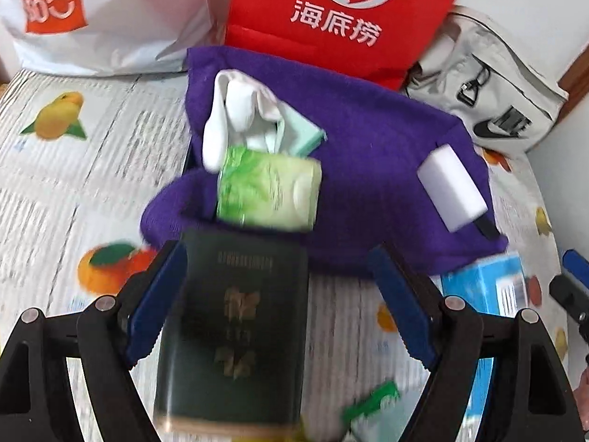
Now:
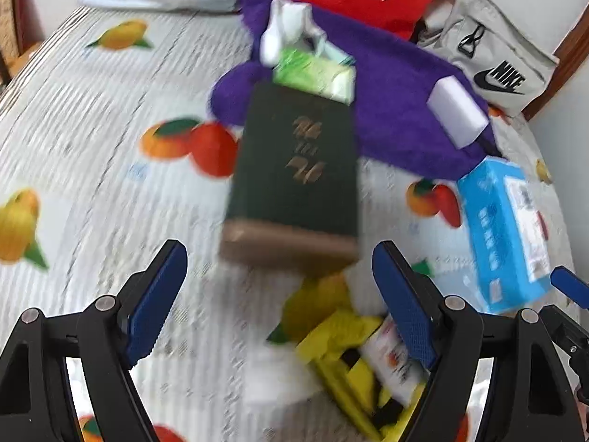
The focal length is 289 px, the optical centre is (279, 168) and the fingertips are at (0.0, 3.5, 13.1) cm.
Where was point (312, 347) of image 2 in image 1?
out of view
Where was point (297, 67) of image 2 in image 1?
[246, 174]
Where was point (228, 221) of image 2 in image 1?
[157, 410]
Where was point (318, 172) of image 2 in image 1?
[249, 367]
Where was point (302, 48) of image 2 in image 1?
[258, 134]
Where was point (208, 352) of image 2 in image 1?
out of view
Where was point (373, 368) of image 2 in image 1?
out of view
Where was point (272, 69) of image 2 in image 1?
[217, 176]
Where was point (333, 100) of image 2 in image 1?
[287, 233]
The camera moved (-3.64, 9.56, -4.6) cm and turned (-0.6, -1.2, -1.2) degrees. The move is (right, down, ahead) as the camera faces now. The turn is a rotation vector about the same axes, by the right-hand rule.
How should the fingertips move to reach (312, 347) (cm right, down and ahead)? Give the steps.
Match in image 1: out of view, so can't triangulate
Depth ≈ 14.3 cm
Right of the camera ≈ 1.9 cm
Down from the camera ≈ 10.3 cm
Offset = (right, down, depth) - fingertips = (1.9, 10.3, 14.3) - (0.0, 3.5, 13.1) = (1.9, 6.8, 1.2) cm
Would the fingertips close on that exact spot? no
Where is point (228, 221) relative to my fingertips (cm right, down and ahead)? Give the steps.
Match in image 1: (157, 410)
Lens distortion: too large to triangulate
Depth ≈ 14.7 cm
Right of the camera = (x - centre x) · depth / focal length = (228 - 279) · 14.7 / 289 = -2.6 cm
Down from the camera = (y - centre y) · depth / focal length = (221 - 168) · 14.7 / 289 = 2.7 cm
Offset = (right, down, depth) - fingertips = (-2.6, 2.7, 14.7) - (0.0, 3.5, 13.1) = (-2.6, -0.8, 1.6) cm
Would the fingertips close on that exact spot? no
